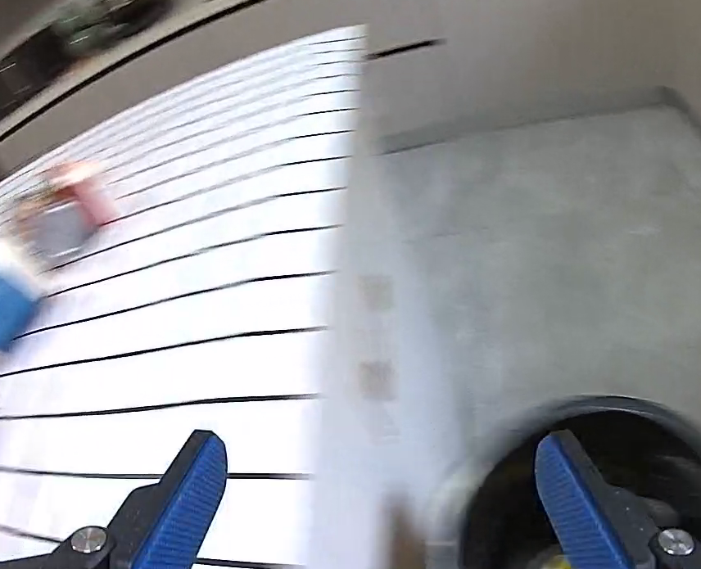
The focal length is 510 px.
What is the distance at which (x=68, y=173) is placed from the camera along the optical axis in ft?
1.29

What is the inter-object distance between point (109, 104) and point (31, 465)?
1927mm

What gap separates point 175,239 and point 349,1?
1.45 m

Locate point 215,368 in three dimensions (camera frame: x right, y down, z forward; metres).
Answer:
(-0.067, 0.041, 0.241)

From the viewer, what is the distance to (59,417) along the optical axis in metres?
0.26

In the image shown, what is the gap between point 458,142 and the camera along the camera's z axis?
1.84 metres

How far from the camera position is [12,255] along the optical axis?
318mm

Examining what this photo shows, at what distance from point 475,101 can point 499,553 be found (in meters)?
1.64

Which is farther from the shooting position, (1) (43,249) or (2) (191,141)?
(2) (191,141)

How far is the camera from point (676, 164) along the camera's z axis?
1384mm

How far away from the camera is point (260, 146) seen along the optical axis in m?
0.40

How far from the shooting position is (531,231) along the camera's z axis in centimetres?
141.3

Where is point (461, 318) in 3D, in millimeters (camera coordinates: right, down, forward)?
(288, 89, 1284)

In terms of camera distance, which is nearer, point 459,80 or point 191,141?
point 191,141

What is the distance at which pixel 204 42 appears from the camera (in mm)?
1592

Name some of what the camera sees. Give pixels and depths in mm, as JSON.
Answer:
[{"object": "grey floor", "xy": [580, 249], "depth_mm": 1302}, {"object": "worktop", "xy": [211, 331], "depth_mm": 261}, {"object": "round black bin", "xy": [508, 530], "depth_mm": 403}]

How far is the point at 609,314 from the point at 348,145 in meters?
1.02

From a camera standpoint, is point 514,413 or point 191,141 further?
point 514,413
